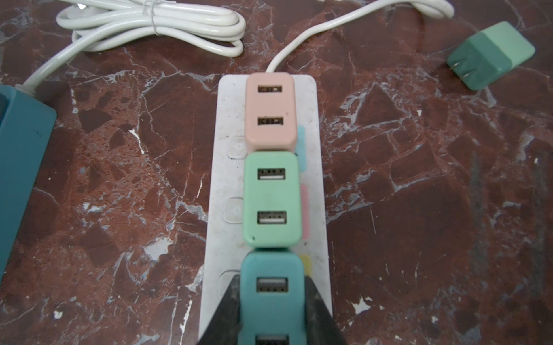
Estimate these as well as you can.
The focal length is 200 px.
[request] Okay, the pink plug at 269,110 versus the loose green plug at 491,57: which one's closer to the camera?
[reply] pink plug
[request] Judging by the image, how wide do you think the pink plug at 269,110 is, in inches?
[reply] 1.0
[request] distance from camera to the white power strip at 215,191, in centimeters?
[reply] 13.3
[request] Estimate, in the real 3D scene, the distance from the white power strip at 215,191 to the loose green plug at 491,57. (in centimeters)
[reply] 25.2
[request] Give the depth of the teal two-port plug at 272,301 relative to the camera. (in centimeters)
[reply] 7.4
